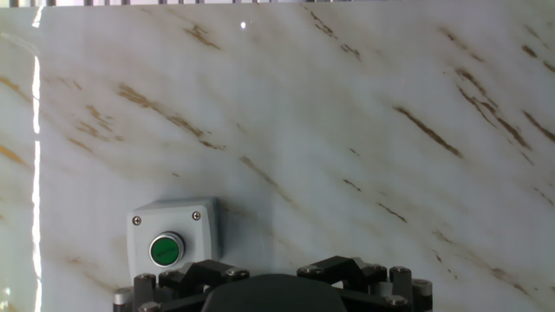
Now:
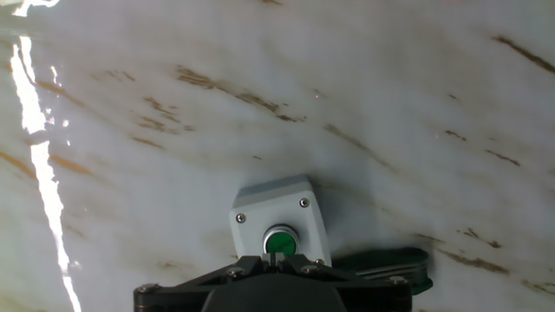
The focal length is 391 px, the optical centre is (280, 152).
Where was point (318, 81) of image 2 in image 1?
[240, 117]
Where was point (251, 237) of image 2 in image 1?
[142, 239]
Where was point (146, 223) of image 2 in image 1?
[63, 217]
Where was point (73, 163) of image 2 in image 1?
[10, 151]
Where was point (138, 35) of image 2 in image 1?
[92, 52]
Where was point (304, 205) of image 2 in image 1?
[196, 218]
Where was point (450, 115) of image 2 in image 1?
[349, 167]
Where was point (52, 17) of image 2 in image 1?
[23, 25]
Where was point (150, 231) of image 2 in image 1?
[65, 226]
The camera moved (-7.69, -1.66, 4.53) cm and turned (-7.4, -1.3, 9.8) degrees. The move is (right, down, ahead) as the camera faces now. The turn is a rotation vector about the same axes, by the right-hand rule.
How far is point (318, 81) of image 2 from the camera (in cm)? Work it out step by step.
Same point in image 1: (240, 117)
Lens distortion: small
Without the rotation = (240, 117) rotated by (7.4, 1.3, -9.8) degrees = (238, 72)
Disparity in x = 238 - 318 = -80 px
Pixels from centre = 238 - 280 = -42 px
Depth = (focal length · move right - pixels from centre · move ahead) / disparity = (391 · (-7.69) - (-42) · 4.53) / (-80) = (-3006.79 - (-190.26)) / (-80) = -2816.53 / (-80) = 35.2 cm
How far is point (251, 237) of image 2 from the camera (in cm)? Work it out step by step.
Same point in image 1: (142, 239)
Lens distortion: small
Without the rotation = (142, 239) rotated by (7.4, 1.3, -9.8) degrees = (167, 208)
Disparity in x = 167 - 251 = -84 px
Pixels from centre = 167 - 280 = -113 px
Depth = (focal length · move right - pixels from centre · move ahead) / disparity = (391 · (-7.69) - (-113) · 4.53) / (-84) = (-3006.79 - (-511.89)) / (-84) = -2494.9 / (-84) = 29.7 cm
